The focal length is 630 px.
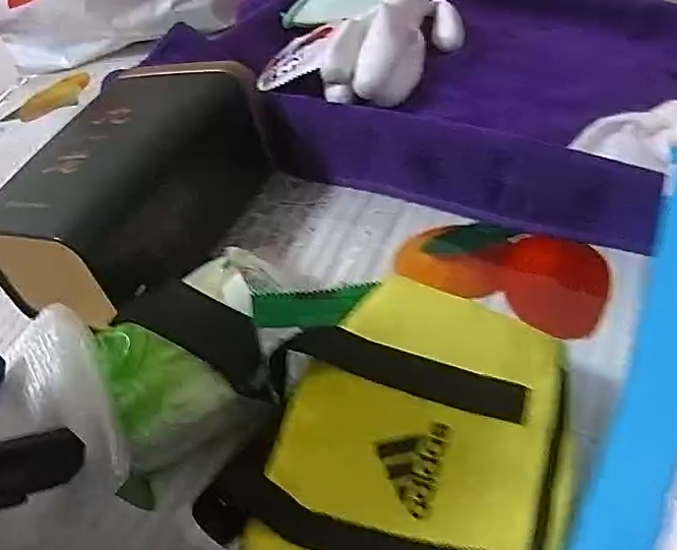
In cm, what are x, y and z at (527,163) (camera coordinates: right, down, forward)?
(7.1, -4.5, 23.0)

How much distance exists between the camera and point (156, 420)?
0.19 m

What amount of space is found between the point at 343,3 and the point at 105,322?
0.26m

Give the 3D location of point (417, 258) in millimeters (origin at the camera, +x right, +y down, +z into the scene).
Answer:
(31, -7, 245)

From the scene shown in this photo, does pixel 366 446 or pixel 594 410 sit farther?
pixel 594 410

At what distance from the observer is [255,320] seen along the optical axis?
198mm

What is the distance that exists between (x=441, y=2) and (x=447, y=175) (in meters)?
0.17

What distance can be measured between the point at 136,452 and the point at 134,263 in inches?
2.84

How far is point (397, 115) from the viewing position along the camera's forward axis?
25.0cm

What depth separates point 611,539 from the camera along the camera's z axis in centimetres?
10.3

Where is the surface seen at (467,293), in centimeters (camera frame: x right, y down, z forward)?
(4.7, 0.6, 22.8)

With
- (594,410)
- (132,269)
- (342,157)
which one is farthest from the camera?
(342,157)

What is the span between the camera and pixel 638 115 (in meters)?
0.25

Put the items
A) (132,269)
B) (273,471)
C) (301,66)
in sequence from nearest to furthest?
(273,471), (132,269), (301,66)

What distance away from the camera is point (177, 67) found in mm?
279

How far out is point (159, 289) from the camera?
0.721 ft

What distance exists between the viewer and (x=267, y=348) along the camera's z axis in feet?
0.63

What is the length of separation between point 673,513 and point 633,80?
0.944 ft

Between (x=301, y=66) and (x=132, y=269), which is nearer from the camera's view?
(x=132, y=269)

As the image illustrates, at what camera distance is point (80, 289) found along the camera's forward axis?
0.719 ft

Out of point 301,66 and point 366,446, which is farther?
point 301,66

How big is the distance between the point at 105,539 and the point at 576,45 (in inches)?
14.37

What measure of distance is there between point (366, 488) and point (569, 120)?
226mm
